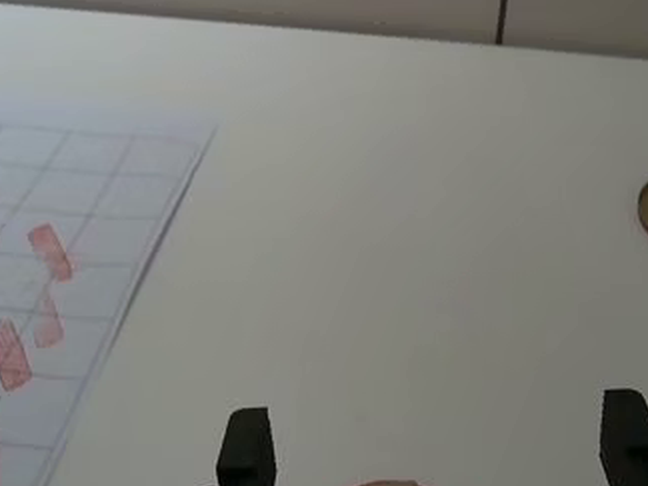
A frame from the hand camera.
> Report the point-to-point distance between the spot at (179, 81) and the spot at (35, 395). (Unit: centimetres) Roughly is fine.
21
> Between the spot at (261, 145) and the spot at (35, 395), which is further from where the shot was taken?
spot at (261, 145)
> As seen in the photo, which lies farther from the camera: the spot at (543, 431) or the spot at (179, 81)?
spot at (179, 81)
